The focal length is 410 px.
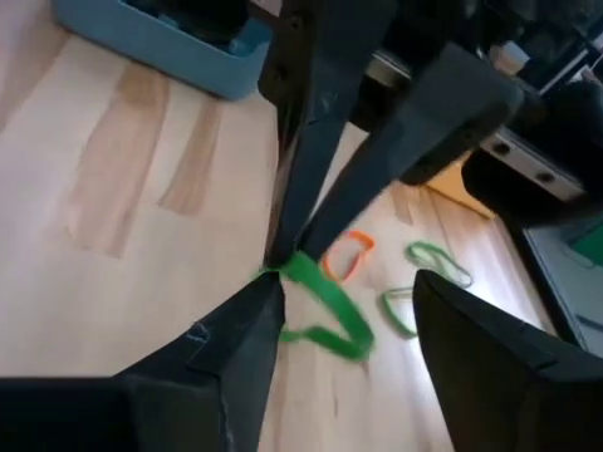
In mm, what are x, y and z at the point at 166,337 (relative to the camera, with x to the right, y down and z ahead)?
(-75, 62, 230)

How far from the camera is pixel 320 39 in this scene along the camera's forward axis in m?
0.111

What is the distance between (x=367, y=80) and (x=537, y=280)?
44.3 cm

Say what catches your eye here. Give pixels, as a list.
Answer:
- band (325, 308)

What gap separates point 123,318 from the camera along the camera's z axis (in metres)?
0.225

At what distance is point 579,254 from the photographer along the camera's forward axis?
2.898 meters

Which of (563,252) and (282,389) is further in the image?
(563,252)

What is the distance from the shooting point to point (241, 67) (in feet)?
1.174

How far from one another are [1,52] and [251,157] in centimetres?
19.3

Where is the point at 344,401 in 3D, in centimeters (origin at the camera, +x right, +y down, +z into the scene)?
(2.8, 11.2, 26.1)

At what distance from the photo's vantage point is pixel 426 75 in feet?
0.370

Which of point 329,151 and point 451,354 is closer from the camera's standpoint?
point 451,354

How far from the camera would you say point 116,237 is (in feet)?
0.826

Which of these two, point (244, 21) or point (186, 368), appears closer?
point (186, 368)

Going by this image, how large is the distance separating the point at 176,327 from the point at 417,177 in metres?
0.161

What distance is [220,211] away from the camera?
0.307 meters

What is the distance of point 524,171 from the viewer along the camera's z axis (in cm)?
14.5

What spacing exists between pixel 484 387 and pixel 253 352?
42mm
